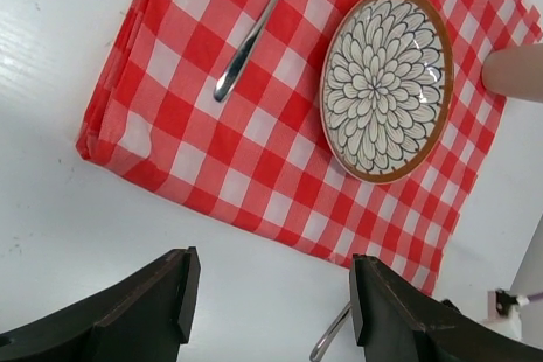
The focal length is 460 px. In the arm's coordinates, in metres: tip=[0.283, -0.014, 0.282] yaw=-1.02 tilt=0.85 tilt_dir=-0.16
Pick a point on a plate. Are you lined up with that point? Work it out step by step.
Plate: at (387, 78)
Spot straight below the gripper: (82, 158)
Offset right in the picture ≈ 0.333 m
Offset up in the picture ≈ 0.061 m
Picture right, in the arm's axes = (cos(yaw), sin(yaw)) = (cos(-1.02), sin(-1.02)) = (0.523, -0.852)
Picture up, in the arm's axes = (-sin(yaw), cos(yaw)) = (0.852, 0.523)
Move = offset right * picture right + offset up * picture up = 0.333 * (0.523, -0.852) + 0.061 * (0.852, 0.523) = (0.226, -0.252) m
Goal = tip + move = (0.283, -0.014) + (0.226, -0.252) = (0.509, -0.266) m
Distance to move = sqrt(0.226^2 + (-0.252)^2) = 0.338 m
Lined up (within 0.02 m)? 0.338 >= 0.02, so no
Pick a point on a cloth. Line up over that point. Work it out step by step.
Cloth: at (246, 160)
Spot straight below the gripper: (82, 158)
Offset right in the picture ≈ 0.150 m
Offset up in the picture ≈ -0.017 m
Picture right, in the arm's axes = (cos(yaw), sin(yaw)) = (cos(-1.02), sin(-1.02)) = (0.523, -0.852)
Picture up, in the arm's axes = (-sin(yaw), cos(yaw)) = (0.852, 0.523)
Move = offset right * picture right + offset up * picture up = 0.150 * (0.523, -0.852) + (-0.017) * (0.852, 0.523) = (0.064, -0.137) m
Goal = tip + move = (0.283, -0.014) + (0.064, -0.137) = (0.347, -0.151) m
Distance to move = sqrt(0.064^2 + (-0.137)^2) = 0.151 m
Lined up already (within 0.02 m)? 0.151 >= 0.02, so no
